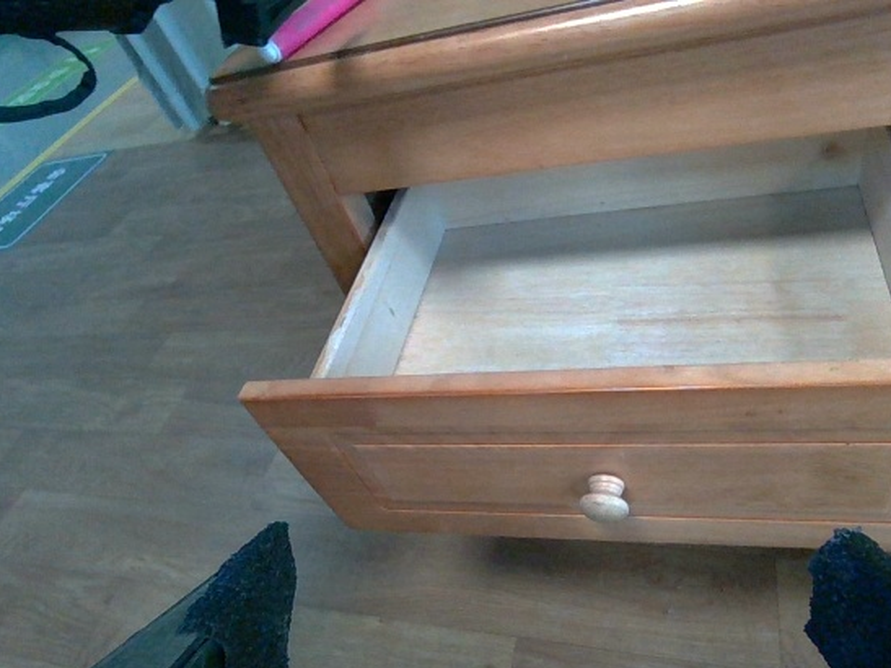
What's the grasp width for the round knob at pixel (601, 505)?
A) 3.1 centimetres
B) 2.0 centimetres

B

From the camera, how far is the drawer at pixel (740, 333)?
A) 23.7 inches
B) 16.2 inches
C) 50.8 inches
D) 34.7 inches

B

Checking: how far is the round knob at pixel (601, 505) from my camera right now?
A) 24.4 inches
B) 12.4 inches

B

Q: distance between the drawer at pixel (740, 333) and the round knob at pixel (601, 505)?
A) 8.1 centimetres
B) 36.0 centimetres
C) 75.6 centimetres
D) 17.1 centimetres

D

